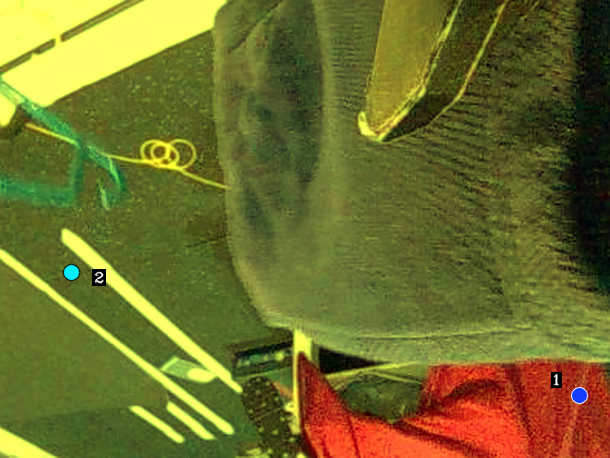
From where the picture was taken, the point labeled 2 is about 136.7 centimetres away.
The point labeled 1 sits 109.3 centimetres from the camera.
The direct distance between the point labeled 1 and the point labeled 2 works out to 101.4 centimetres.
